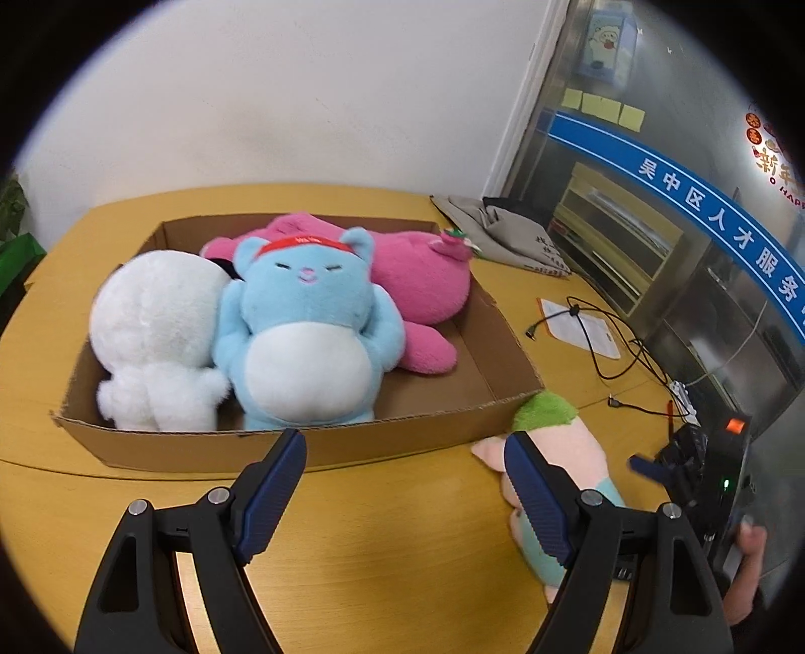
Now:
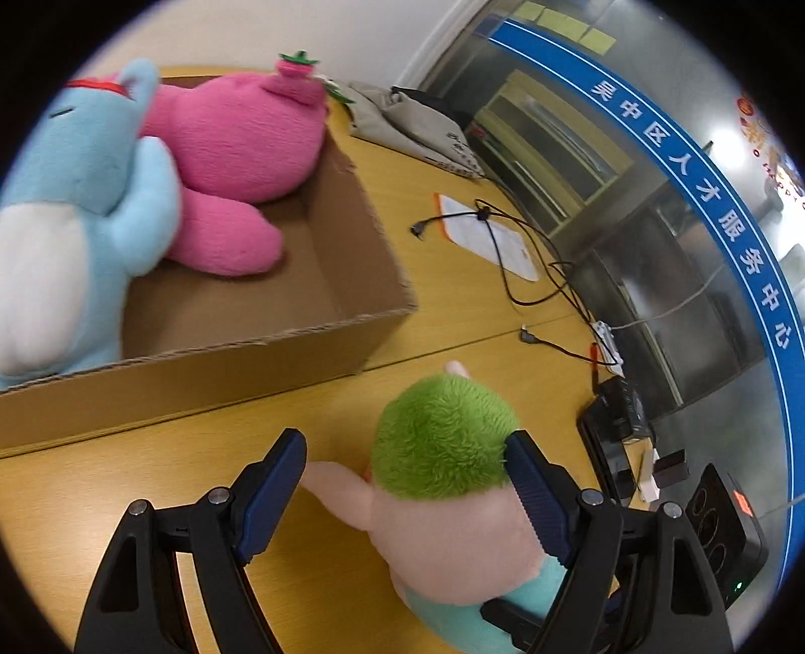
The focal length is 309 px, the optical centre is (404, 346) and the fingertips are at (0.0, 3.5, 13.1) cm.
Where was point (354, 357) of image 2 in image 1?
[507, 419]
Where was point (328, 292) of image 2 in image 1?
[484, 382]
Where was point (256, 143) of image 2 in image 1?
[434, 288]
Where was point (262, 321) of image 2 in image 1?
[450, 401]
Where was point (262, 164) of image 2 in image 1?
[439, 302]
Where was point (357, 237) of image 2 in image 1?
[500, 347]
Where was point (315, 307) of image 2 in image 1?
[479, 393]
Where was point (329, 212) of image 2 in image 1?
[479, 330]
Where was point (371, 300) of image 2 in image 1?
[513, 385]
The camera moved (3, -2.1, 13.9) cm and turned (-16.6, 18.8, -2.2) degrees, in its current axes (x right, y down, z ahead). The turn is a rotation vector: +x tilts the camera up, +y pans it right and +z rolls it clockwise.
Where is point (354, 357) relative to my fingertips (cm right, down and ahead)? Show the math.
Same point in image 1: (507, 419)
Lens distortion: too large to triangulate
Depth by eye ≈ 18.0 cm
Right of the camera = (x - centre x) × depth / focal length = (354 - 404) × 18.0 / 309 = -2.9 cm
Down from the camera = (y - centre y) × depth / focal length = (357 - 346) × 18.0 / 309 = 0.6 cm
From the fingertips = (right, down, depth) - fingertips = (-2.9, 0.6, 18.0) - (0.0, 3.5, 13.1) = (-2.9, -2.9, 4.9) cm
Between the fingers? no
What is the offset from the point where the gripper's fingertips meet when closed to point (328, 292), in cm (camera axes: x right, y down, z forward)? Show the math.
Same point in image 1: (484, 382)
Lens distortion: too large to triangulate
Depth by eye ≈ 22.2 cm
Right of the camera ≈ -5.6 cm
Down from the camera ≈ -4.1 cm
From the fingertips = (right, down, depth) - fingertips = (-5.6, -4.1, 22.2) - (0.0, 3.5, 13.1) = (-5.6, -7.6, 9.1) cm
Between the fingers? no
